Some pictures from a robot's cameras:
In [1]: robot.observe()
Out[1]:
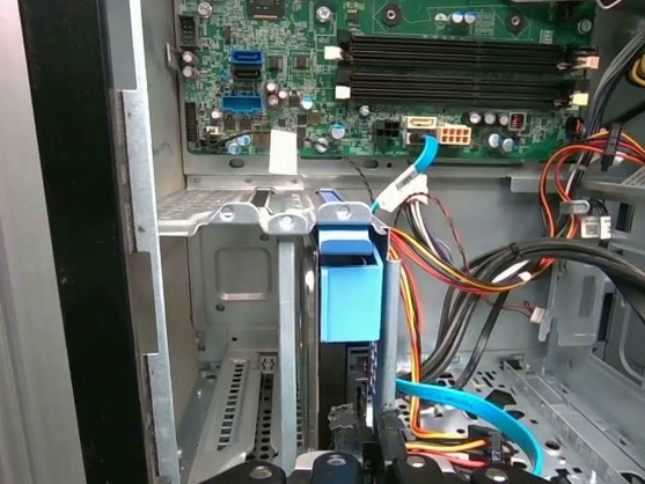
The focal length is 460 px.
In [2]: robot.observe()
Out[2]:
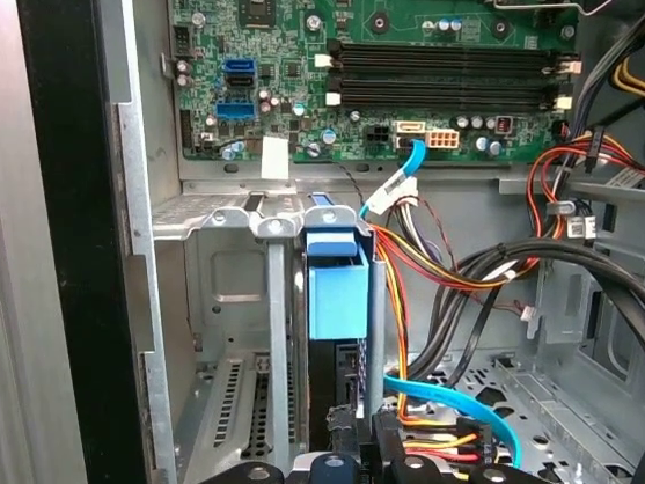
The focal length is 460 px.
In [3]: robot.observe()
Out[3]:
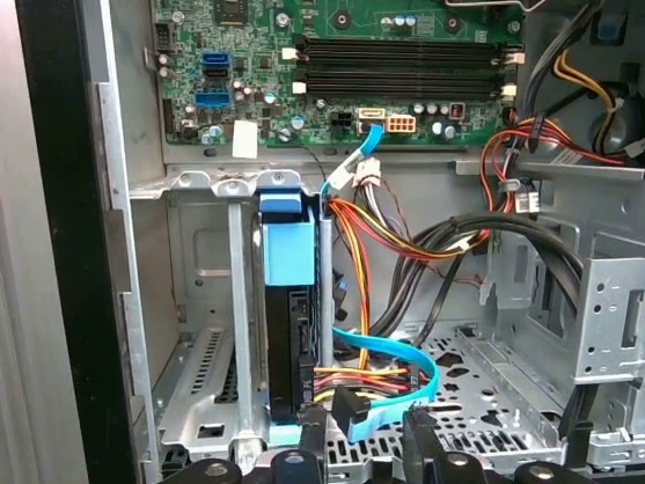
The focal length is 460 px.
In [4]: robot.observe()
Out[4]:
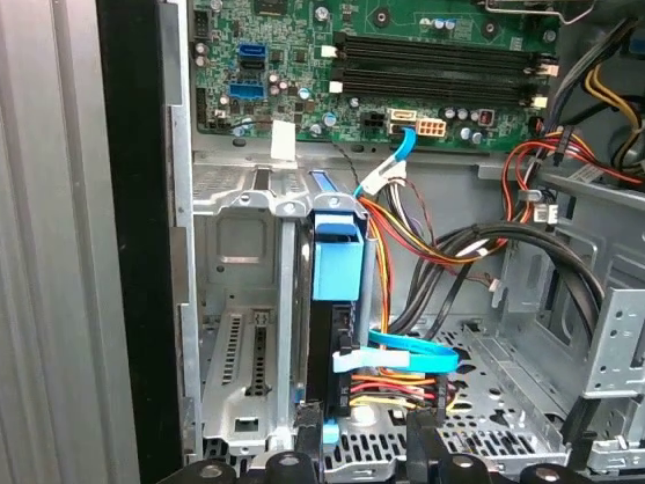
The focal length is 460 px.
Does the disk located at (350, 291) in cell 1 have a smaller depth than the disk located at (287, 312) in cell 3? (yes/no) yes
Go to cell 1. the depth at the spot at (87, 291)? 0.129 m
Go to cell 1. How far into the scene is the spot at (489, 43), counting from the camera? 0.272 m
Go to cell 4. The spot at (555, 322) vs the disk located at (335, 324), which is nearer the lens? the disk located at (335, 324)
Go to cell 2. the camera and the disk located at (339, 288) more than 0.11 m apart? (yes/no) yes
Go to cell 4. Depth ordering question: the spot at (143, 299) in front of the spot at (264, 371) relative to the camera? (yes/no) yes
